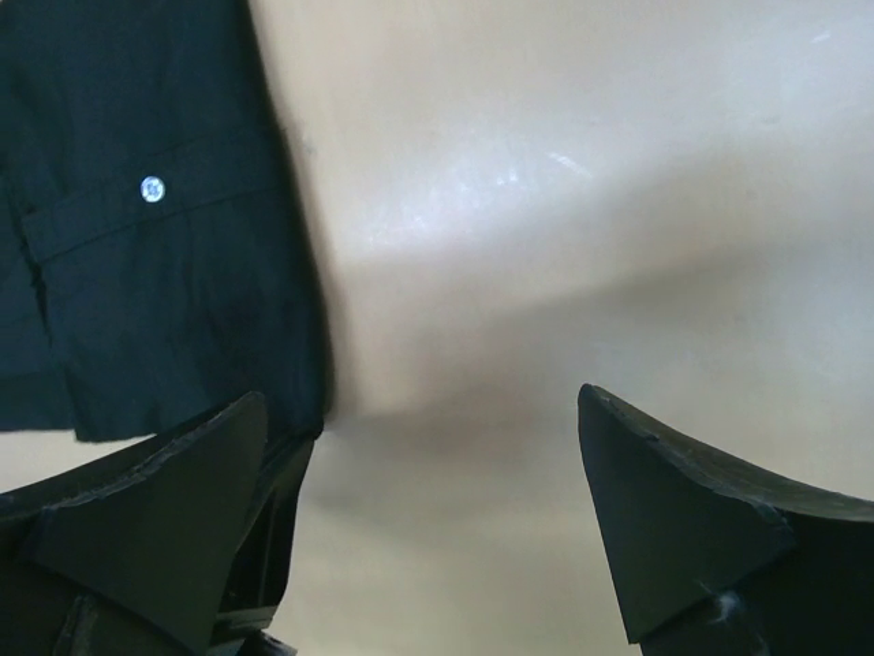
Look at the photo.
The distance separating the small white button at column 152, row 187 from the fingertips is 0.200 m.
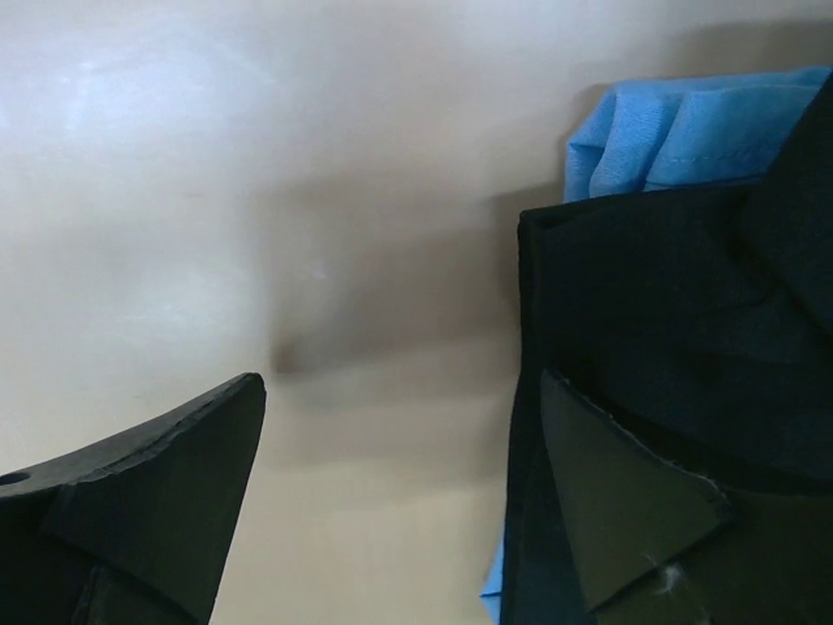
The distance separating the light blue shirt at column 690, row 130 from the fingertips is 0.096 m.
